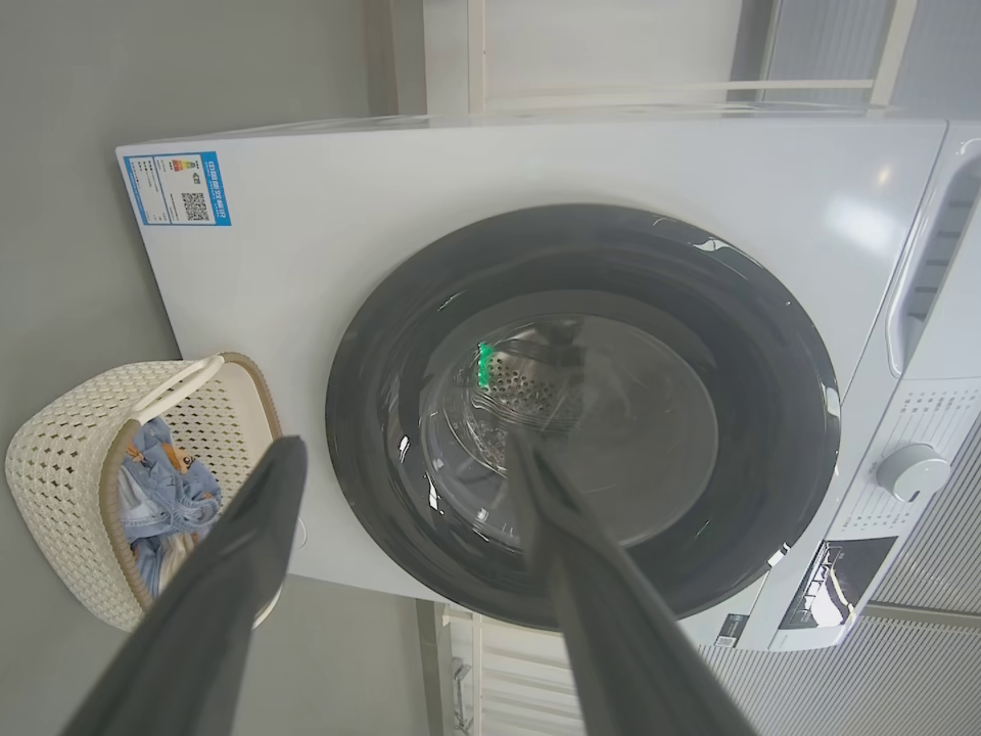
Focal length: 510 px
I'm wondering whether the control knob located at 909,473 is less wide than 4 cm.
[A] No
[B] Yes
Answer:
A
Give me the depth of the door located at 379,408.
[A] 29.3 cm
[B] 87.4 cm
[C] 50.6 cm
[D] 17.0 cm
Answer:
C
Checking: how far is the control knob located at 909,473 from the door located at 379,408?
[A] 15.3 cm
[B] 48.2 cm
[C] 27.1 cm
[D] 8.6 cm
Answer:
B
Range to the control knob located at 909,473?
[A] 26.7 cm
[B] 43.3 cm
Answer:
B
